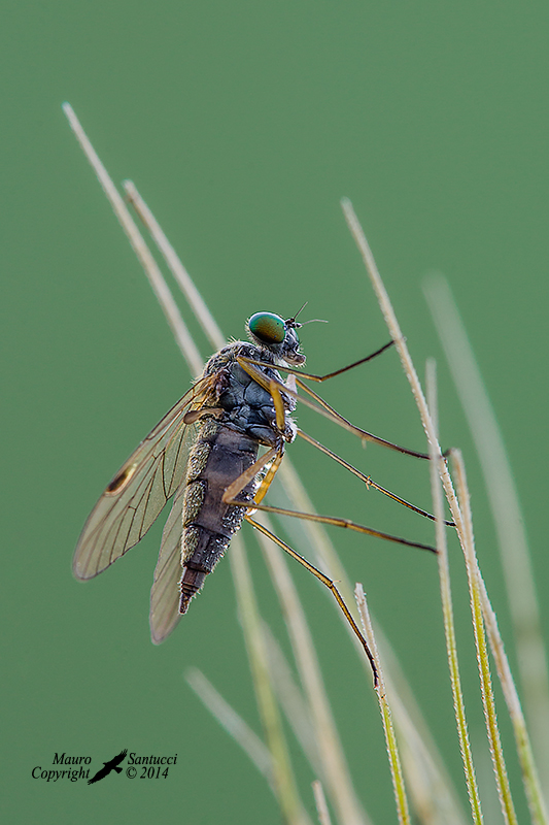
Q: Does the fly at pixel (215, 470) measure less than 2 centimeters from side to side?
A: yes
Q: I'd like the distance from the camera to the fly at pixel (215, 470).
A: around 3.0 centimeters
